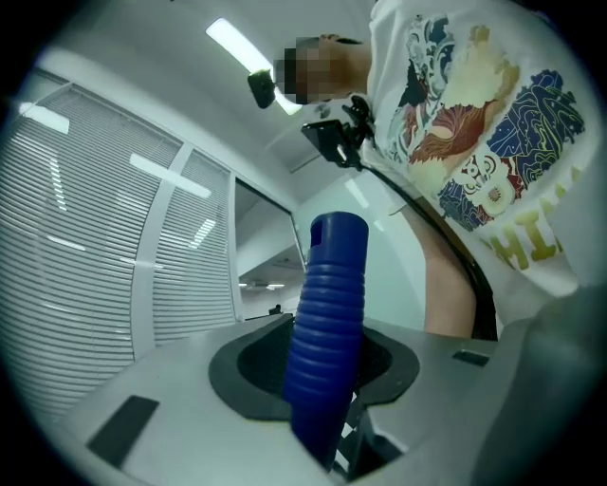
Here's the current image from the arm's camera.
Estimate the true distance between point (313,167) and point (186,159). Report lengths in meters.
=> 2.32
Estimate the true distance between point (274,158) and point (277,252). Report lengths in meters.
=> 1.76
Estimate the true distance between point (331,196) and point (382,266). Report lengths in meters.
=> 1.04
how far away is point (382,266) from the camera in this shot
Report lengths in meters.
=> 1.37
Looking at this photo, what's the depth of point (277,252) in meters?
=> 2.76
what depth is point (313,167) at
Report lengths in meters.
=> 2.65
How far from the camera would you say point (181,258) is in meters?
=> 0.58
